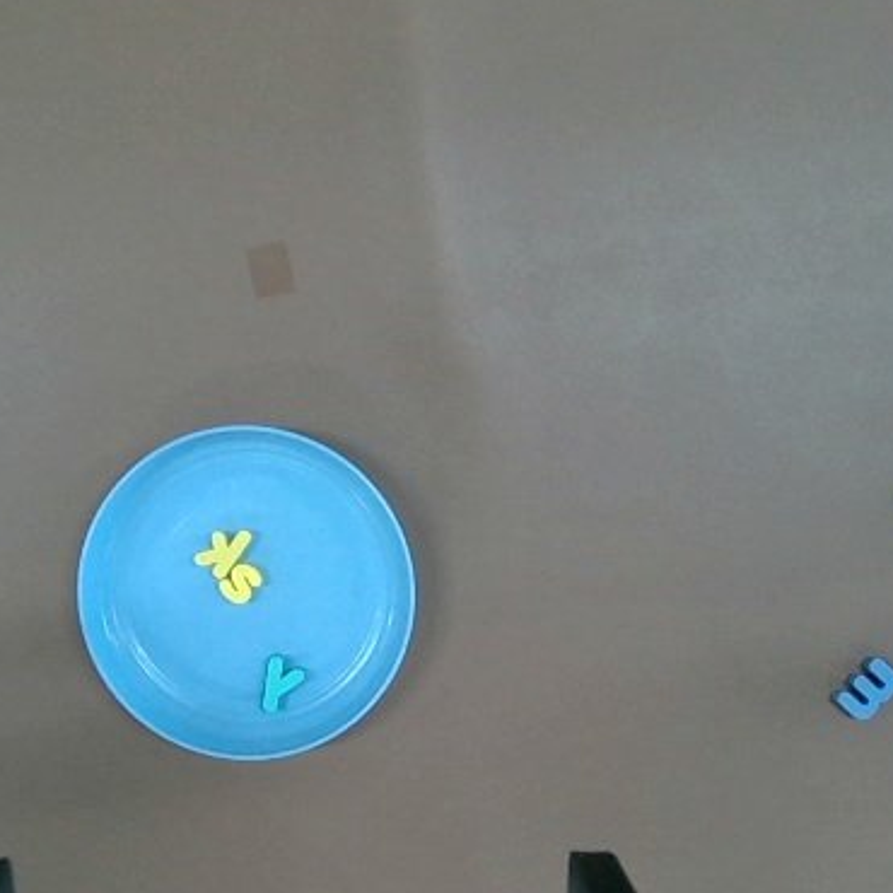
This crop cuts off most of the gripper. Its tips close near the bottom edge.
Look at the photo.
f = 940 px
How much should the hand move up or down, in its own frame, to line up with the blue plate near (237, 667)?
2.5 inches down
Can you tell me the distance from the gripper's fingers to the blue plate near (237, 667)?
16.1 inches
